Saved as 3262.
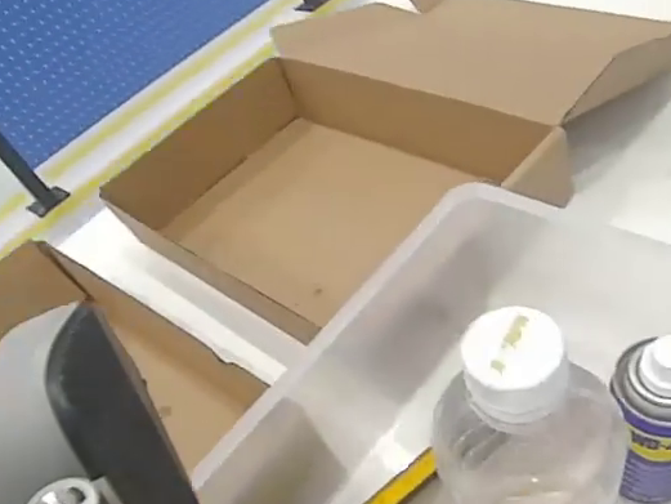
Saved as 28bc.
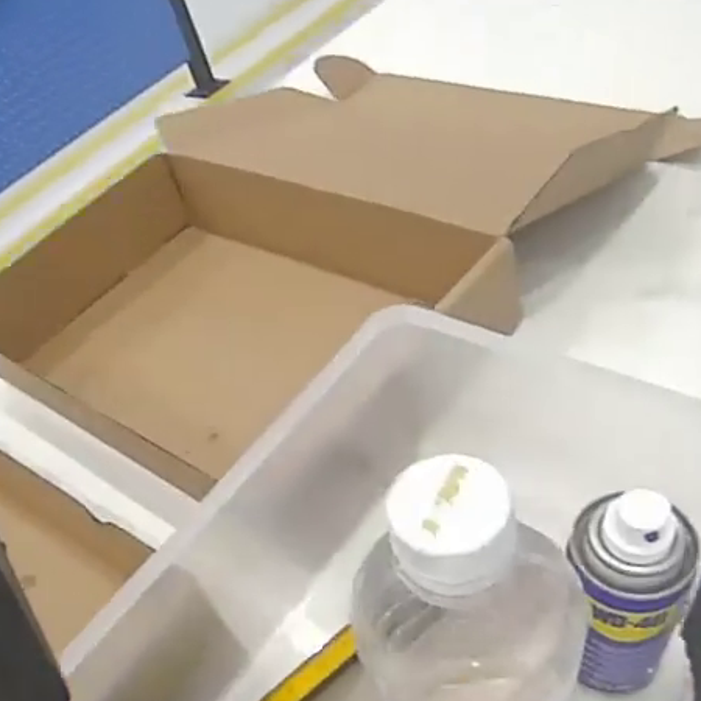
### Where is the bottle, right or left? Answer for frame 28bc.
right

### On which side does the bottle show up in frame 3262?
right

